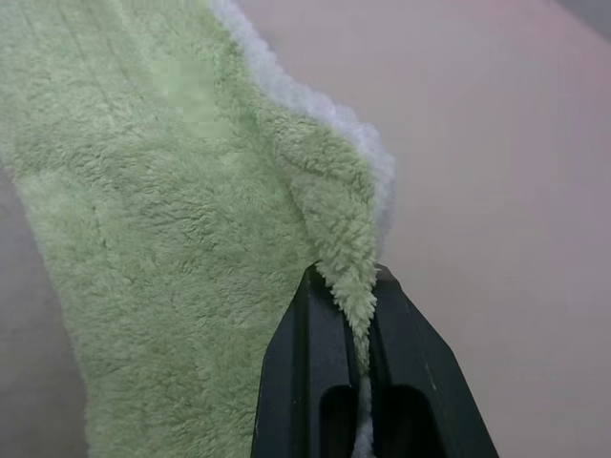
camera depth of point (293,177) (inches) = 3
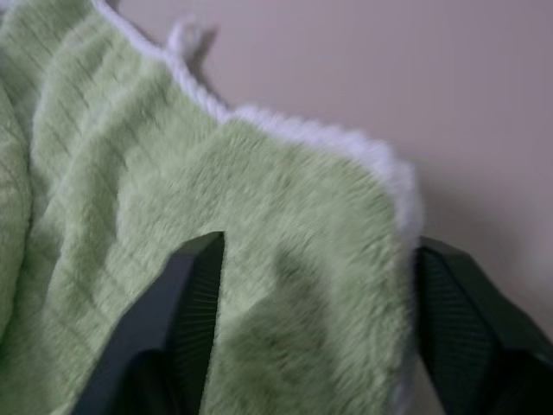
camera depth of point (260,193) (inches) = 5
